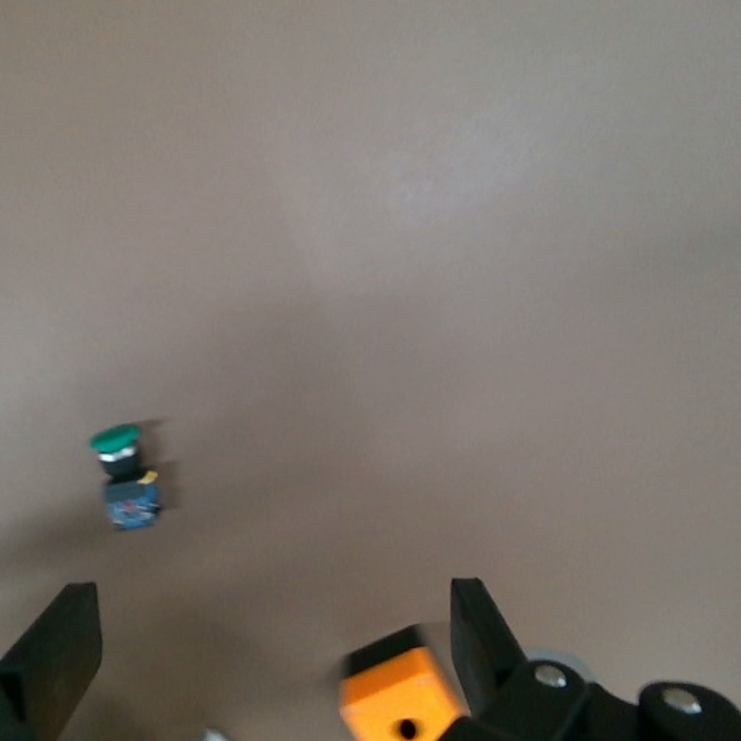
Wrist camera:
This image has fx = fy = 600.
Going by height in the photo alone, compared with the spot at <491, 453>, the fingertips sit lower.
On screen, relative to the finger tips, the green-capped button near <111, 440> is higher.
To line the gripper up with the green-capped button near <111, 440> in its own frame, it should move 145 mm to the left and 28 mm down.
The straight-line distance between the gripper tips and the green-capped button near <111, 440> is 336 mm.
